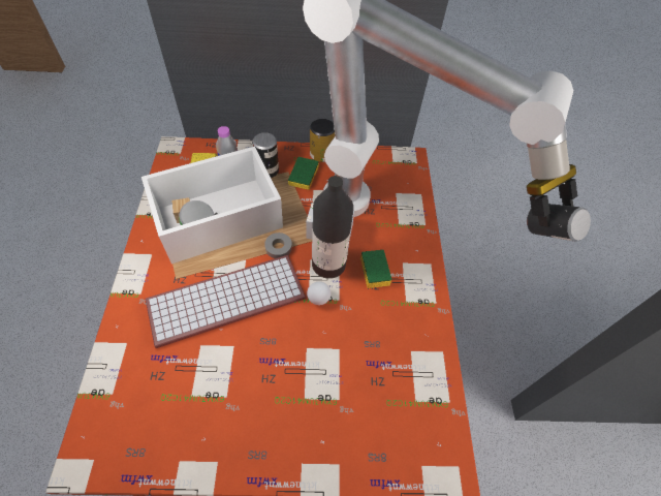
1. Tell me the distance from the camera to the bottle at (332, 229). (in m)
0.957
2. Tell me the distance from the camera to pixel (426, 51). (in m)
0.836
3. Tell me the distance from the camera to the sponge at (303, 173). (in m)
1.291
